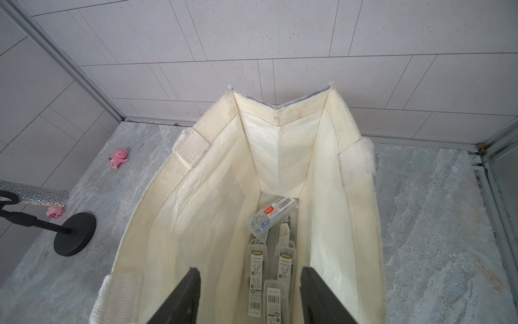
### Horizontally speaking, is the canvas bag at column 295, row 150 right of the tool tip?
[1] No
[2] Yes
2

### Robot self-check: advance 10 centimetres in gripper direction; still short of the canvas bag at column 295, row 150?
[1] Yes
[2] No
1

